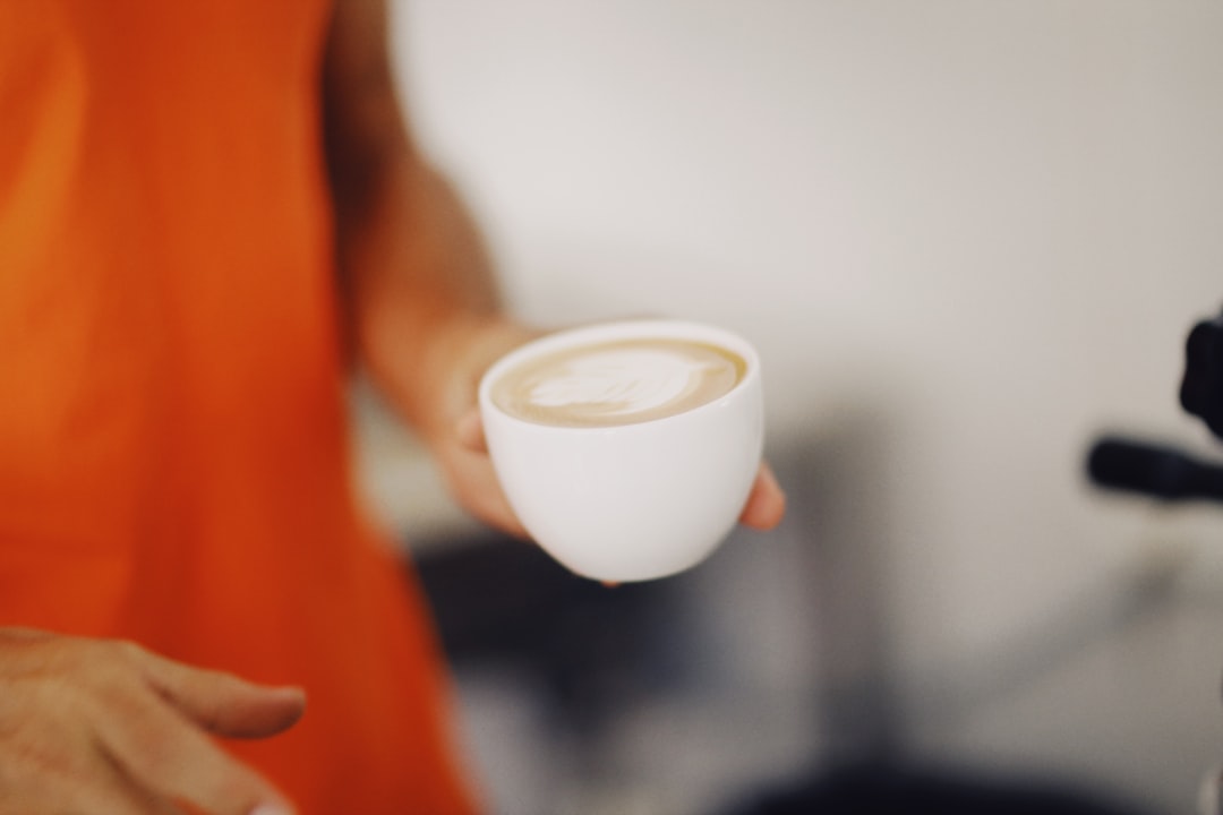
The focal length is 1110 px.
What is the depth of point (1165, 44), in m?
0.557
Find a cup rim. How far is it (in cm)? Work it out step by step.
Pixel: (622, 333)
Edges: (479, 379), (753, 348)
Apparent size = sqrt((753 - 479)**2 + (379 - 348)**2) = 276 px
True size ~ 9.4 cm
Distance = focal length * true size / apparent size = 1110 * 9.4 / 276 = 37.8 cm
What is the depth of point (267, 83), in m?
0.436
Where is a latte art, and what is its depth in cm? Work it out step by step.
Pixel: (616, 383)
Edges: (492, 395), (744, 368)
Apparent size = sqrt((744 - 492)**2 + (395 - 368)**2) = 253 px
True size ~ 8.0 cm
Distance = focal length * true size / apparent size = 1110 * 8.0 / 253 = 35.1 cm
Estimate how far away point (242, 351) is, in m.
0.443
